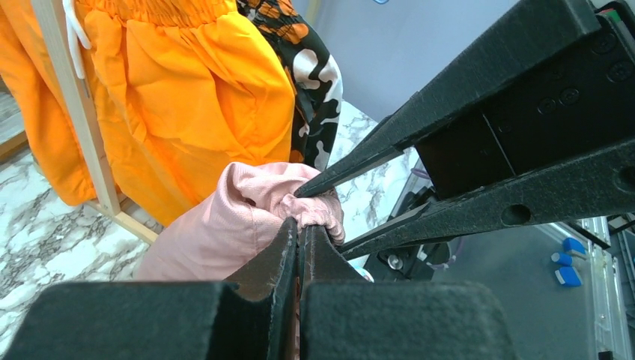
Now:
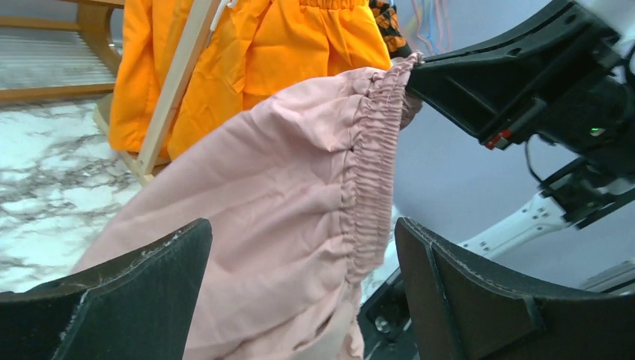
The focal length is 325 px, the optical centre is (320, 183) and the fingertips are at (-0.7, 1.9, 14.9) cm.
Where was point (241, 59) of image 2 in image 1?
[125, 107]
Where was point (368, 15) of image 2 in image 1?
[237, 26]
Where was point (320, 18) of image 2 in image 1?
[185, 41]
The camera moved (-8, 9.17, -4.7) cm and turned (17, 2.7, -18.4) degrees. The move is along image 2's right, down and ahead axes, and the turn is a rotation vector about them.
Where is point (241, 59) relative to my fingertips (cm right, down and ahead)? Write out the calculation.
In image 1: (125, 107)
Lens distortion: small
Corrected for the turn = (125, 107) rotated by (-17, -2.7, 18.4) degrees = (133, 144)
Parallax in x = 133 − 241 = -108 px
Pixels from centre = 133 − 320 = -187 px
Depth = (focal length × move right − pixels from centre × move ahead) ÷ parallax = (325 × (-8) − (-187) × (-4.7)) ÷ (-108) = (-2600 − 878.9) ÷ (-108) = -3478.9 ÷ (-108) = 32.2 cm
Right of the camera = (x − centre x) × depth ÷ focal length = (241 − 320) × 32.2 ÷ 325 = -7.8 cm
Down from the camera = (y − centre y) × depth ÷ focal length = (59 − 183) × 32.2 ÷ 325 = -12.3 cm
From the fingertips = (right, down, depth) − fingertips = (-7.8, -12.3, 32.2) − (-0.7, 1.9, 14.9) = (-7.1, -14.2, 17.3) cm
Between the fingers? no
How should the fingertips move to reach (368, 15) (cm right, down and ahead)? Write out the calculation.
In image 1: (237, 26)
Lens distortion: small
Corrected for the turn = (237, 26) rotated by (-17, -2.7, 18.4) degrees = (264, 112)
Parallax in x = 264 − 368 = -104 px
Pixels from centre = 264 − 320 = -56 px
Depth = (focal length × move right − pixels from centre × move ahead) ÷ parallax = (325 × (-8) − (-56) × (-4.7)) ÷ (-104) = (-2600 − 263.2) ÷ (-104) = -2863.2 ÷ (-104) = 27.5 cm
Right of the camera ≈ 4.0 cm
Down from the camera ≈ -14.4 cm
From the fingertips = (right, down, depth) − fingertips = (4.0, -14.4, 27.5) − (-0.7, 1.9, 14.9) = (4.7, -16.3, 12.6) cm
Between the fingers? no
